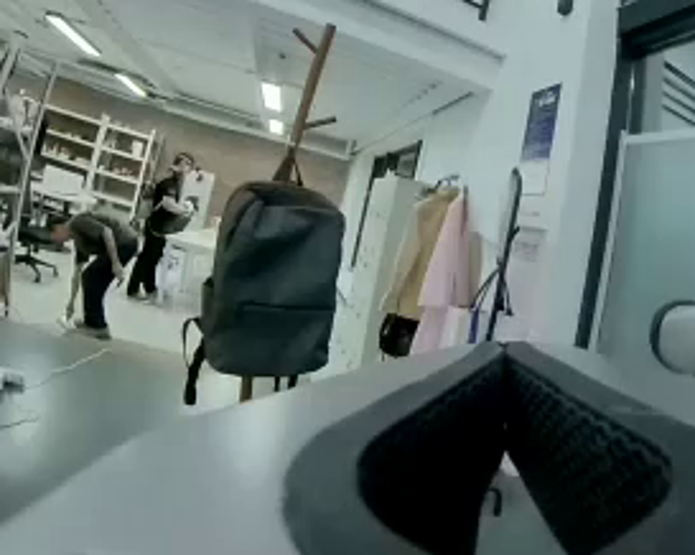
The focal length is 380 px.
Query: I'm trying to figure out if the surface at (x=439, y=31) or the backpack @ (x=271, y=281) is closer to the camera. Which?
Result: the backpack @ (x=271, y=281)
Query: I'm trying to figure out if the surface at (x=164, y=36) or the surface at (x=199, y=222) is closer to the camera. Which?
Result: the surface at (x=164, y=36)
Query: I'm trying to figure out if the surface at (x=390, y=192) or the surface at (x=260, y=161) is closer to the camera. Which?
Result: the surface at (x=390, y=192)
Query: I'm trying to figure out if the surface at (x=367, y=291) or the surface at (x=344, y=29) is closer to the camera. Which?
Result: the surface at (x=344, y=29)
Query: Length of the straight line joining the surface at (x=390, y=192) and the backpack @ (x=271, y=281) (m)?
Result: 2.40 meters
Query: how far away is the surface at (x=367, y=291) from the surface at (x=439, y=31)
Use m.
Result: 2.19 meters
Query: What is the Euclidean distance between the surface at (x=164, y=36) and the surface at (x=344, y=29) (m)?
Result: 2.91 meters
